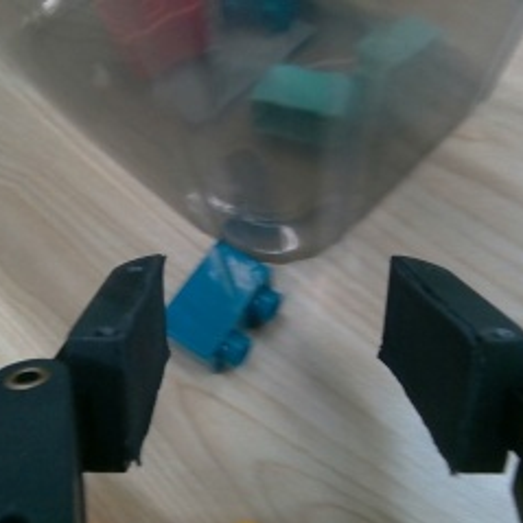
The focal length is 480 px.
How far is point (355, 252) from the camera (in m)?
0.150
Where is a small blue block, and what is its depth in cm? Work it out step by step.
Position in the image: (222, 311)
Endpoints: (190, 354), (256, 260)
Apparent size = sqrt((256 - 190)^2 + (354 - 260)^2) = 115 px
Real size: about 3.2 cm
Depth = focal length * real size / apparent size = 480 * 3.2 / 115 = 13.4 cm
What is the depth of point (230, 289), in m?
0.133
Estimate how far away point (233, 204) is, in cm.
16.4
